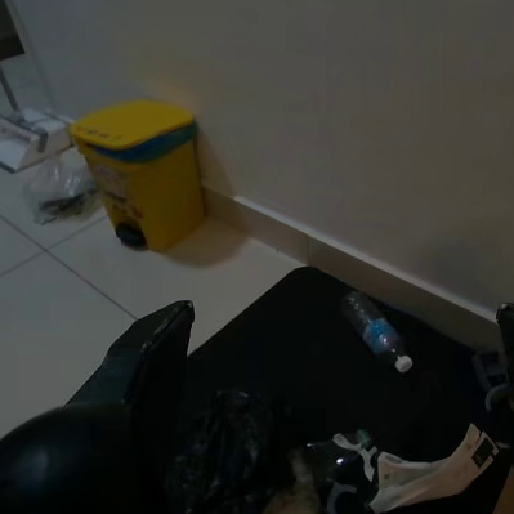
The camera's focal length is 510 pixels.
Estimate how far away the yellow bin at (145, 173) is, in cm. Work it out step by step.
Real size: about 21.2 cm
Opposite edges: (100, 195), (197, 149)
Size in pixels = sqrt((197 - 100)^2 + (195 - 149)^2) = 107 px
Depth = focal length * real size / size in pixels = 510 * 21.2 / 107 = 101.0 cm
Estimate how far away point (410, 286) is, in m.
0.85
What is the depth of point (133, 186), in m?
0.94
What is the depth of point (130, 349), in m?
0.08
